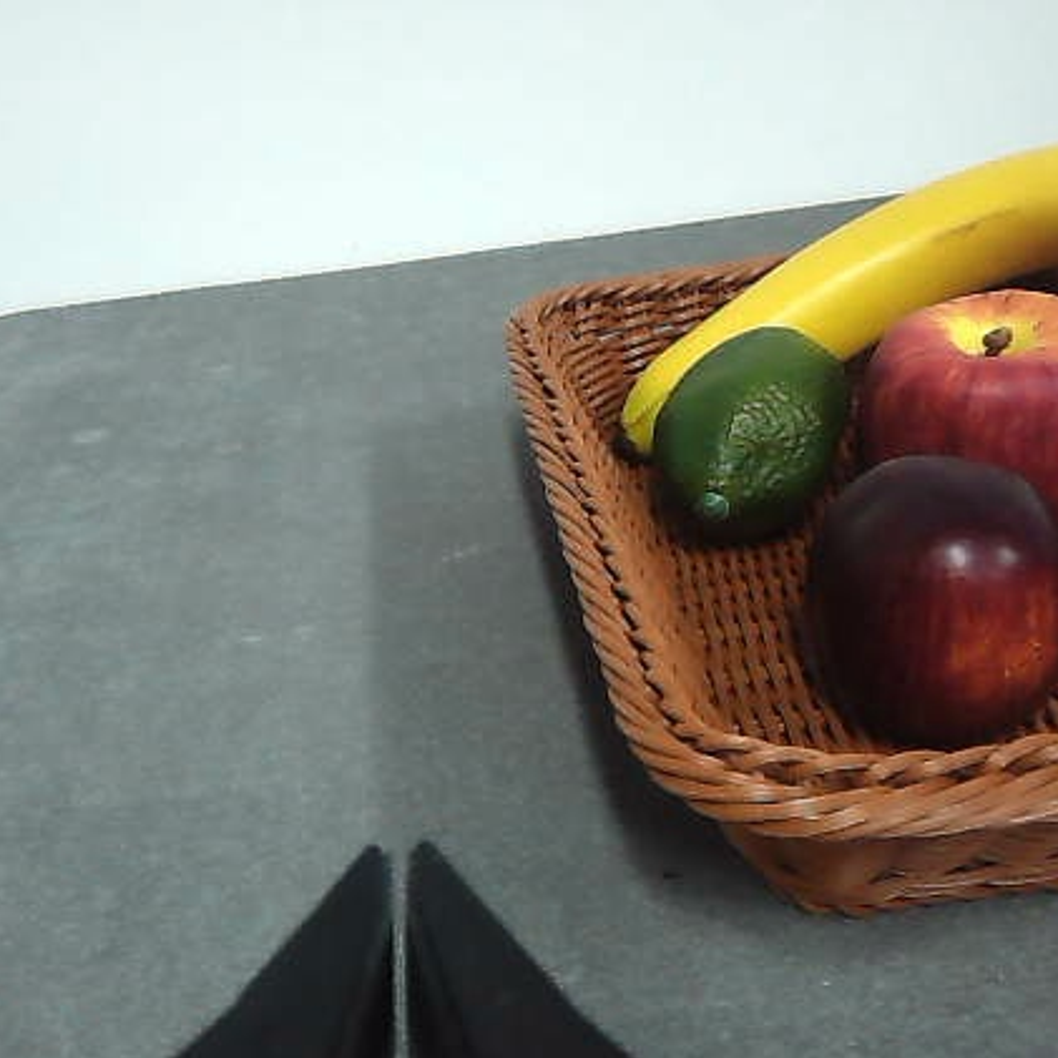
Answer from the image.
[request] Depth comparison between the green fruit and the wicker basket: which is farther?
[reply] green fruit
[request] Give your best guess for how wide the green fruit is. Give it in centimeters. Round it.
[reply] 5
